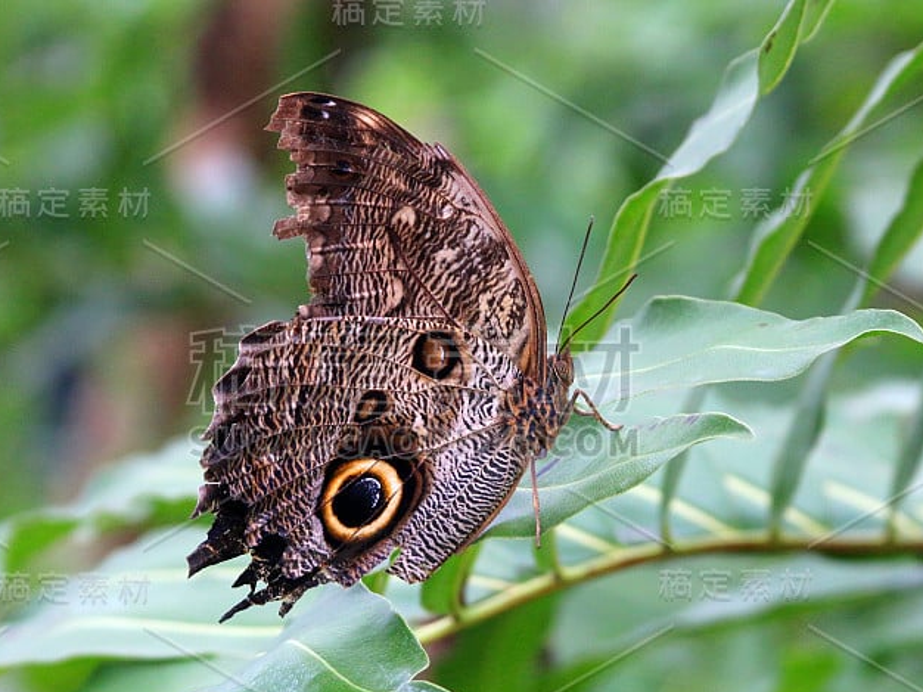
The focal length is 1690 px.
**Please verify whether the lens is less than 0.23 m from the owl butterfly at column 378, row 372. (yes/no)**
no

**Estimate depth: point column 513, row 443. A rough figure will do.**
0.30 m

